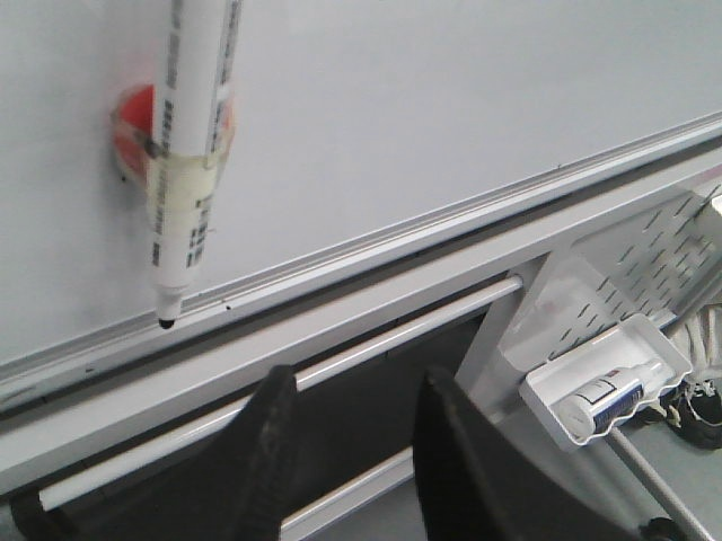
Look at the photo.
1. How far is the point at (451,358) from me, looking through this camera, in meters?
0.449 meters.
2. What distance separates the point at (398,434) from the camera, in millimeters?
541 millimeters.
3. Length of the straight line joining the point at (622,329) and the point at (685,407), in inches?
24.0 inches.
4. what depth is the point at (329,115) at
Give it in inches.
6.9 inches.
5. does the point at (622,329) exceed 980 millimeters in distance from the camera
No.
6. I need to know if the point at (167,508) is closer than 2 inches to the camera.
No.
